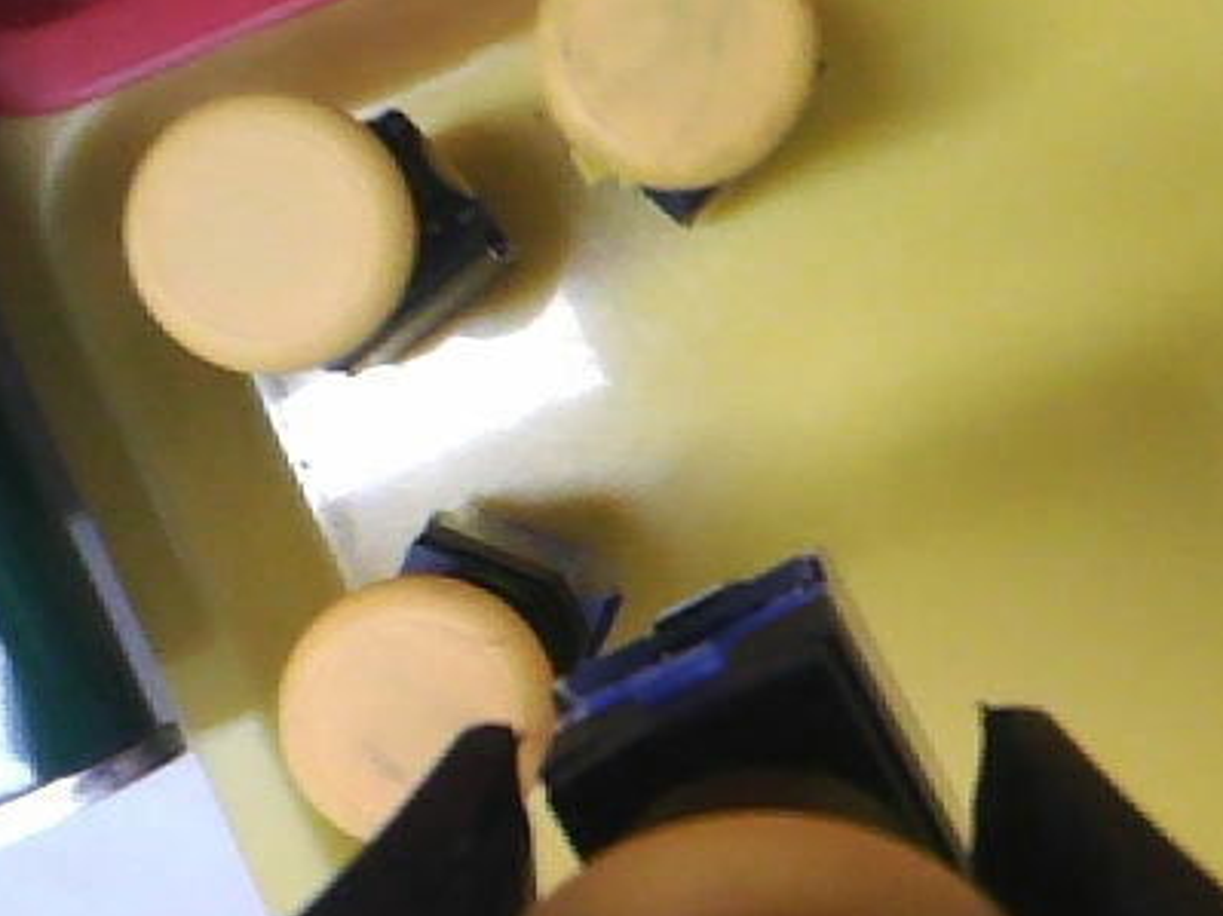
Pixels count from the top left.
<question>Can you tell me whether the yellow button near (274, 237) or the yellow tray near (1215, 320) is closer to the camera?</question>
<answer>the yellow button</answer>
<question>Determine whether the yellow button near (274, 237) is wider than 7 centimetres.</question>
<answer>no</answer>
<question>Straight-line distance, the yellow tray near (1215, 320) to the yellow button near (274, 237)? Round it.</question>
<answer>0.17 metres</answer>
